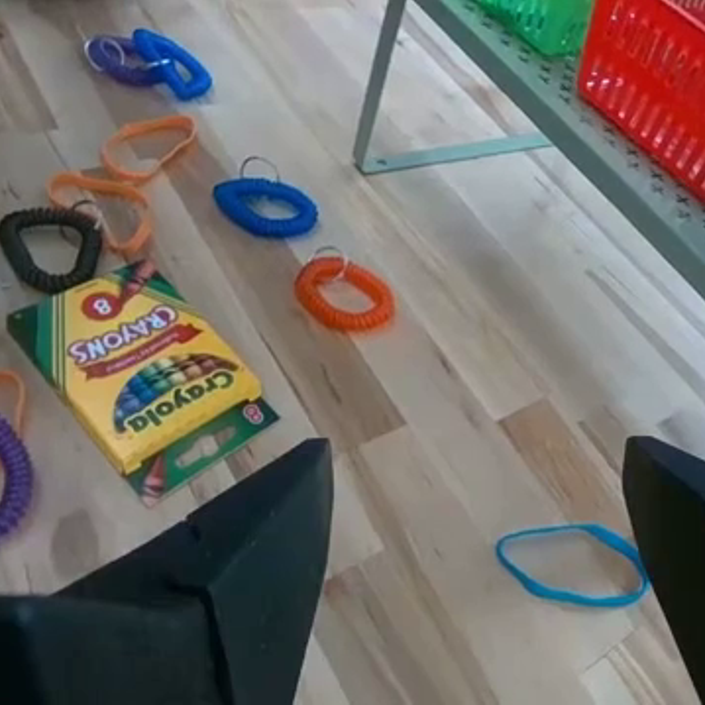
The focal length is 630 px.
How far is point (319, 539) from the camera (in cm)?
9.3
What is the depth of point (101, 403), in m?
0.279
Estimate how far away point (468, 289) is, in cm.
40.0
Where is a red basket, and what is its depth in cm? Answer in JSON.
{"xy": [704, 67], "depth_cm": 23.8}
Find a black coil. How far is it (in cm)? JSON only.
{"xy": [22, 220], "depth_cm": 33.1}
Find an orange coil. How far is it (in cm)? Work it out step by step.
Location: (325, 270)
Opposite edges: (299, 273), (390, 319)
Apparent span = sqrt((390 - 299)^2 + (319 - 273)^2) = 102 px
Real span: about 5.8 cm
Distance = focal length * real span / apparent span = 630 * 5.8 / 102 = 35.8 cm
